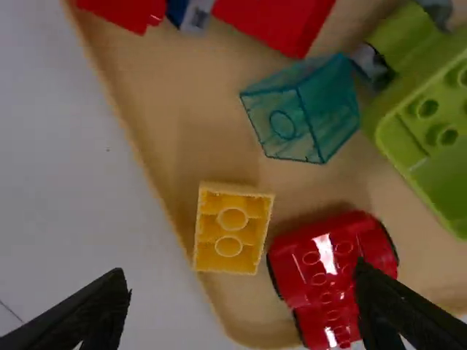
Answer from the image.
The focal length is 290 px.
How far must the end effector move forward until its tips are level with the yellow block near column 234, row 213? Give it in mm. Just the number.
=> 42
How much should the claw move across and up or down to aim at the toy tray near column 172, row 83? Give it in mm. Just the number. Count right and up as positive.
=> [-30, 55]
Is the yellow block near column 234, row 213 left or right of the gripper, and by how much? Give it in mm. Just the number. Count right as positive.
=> -3
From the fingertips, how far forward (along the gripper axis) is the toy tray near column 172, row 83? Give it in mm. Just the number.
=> 58
